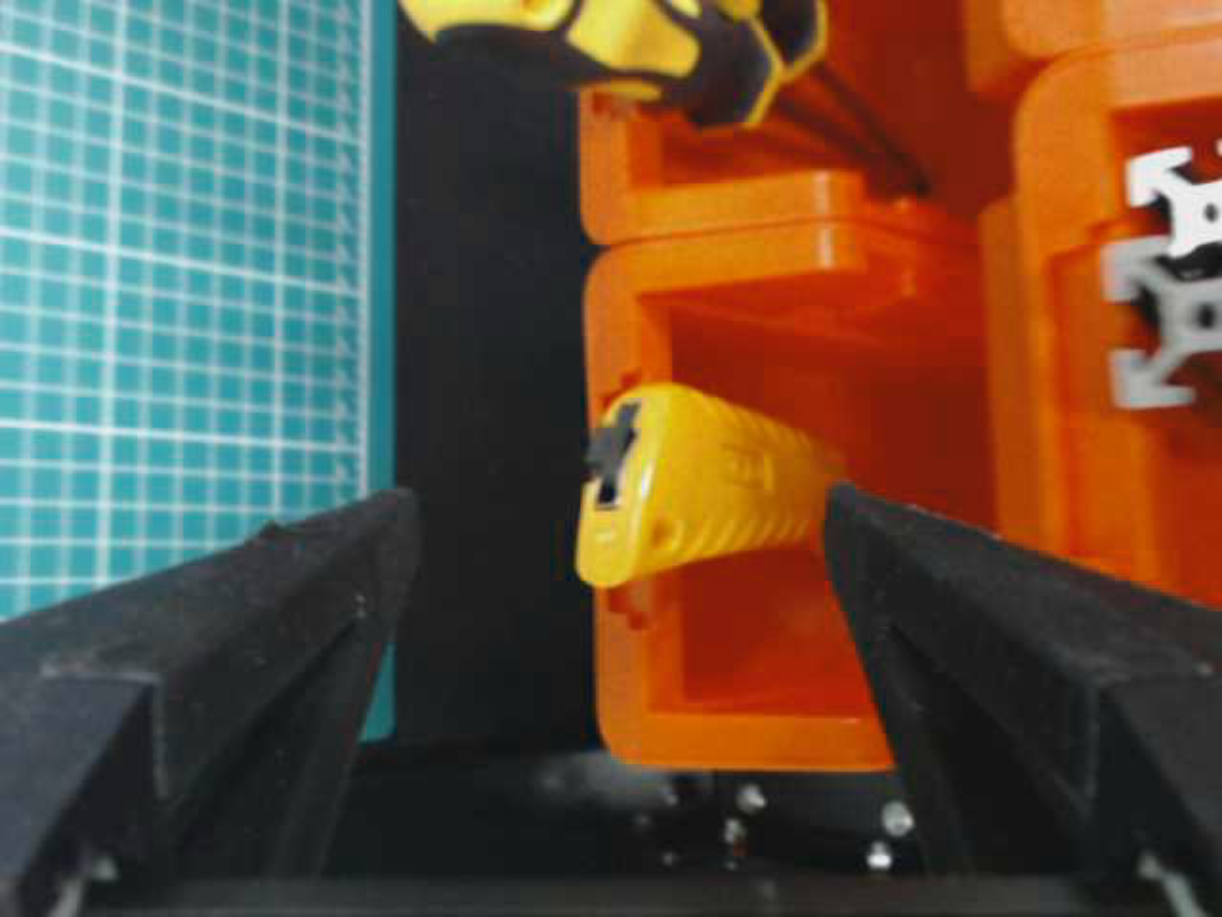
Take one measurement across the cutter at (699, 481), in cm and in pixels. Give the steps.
Actual size ~ 3.7 cm
Opposite edges: (675, 382), (718, 557)
Apparent size = sqrt((718 - 675)**2 + (557 - 382)**2) = 180 px
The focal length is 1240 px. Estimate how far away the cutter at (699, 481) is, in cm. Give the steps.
Depth = focal length * actual size / apparent size = 1240 * 3.7 / 180 = 25.5 cm
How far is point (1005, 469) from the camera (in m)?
0.203
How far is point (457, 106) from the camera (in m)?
0.402
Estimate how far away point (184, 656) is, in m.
0.090
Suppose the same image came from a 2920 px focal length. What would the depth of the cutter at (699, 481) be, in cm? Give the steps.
Depth = focal length * actual size / apparent size = 2920 * 3.7 / 180 = 60.0 cm
